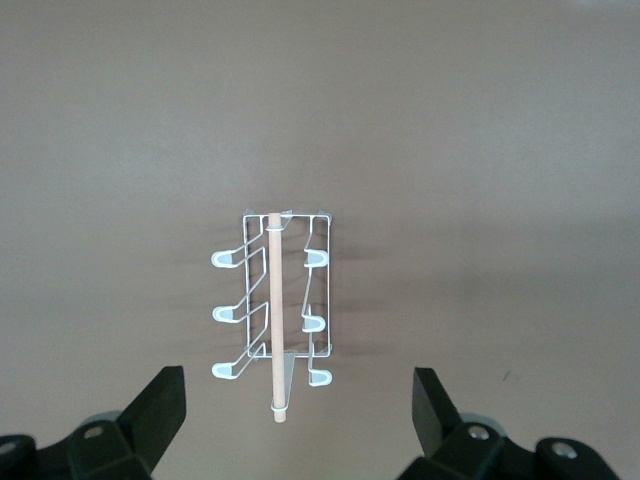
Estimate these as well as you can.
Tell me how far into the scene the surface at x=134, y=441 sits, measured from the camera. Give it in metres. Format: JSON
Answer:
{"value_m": 0.11}
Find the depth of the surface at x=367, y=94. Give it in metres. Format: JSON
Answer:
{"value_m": 0.58}
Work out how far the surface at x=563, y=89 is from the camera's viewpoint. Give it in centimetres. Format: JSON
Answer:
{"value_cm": 58}
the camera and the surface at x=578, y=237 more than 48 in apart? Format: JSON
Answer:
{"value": false}
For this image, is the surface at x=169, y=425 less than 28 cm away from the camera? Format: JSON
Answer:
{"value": true}
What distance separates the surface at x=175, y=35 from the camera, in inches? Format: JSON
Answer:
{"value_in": 22}
